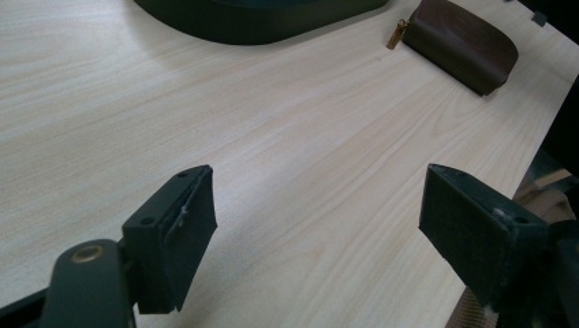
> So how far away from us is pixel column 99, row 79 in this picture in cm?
16.1 cm
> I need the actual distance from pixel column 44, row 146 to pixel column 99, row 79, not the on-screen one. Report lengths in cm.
4.7 cm
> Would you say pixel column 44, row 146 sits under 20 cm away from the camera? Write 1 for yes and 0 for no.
1
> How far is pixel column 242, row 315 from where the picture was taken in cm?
12.7 cm
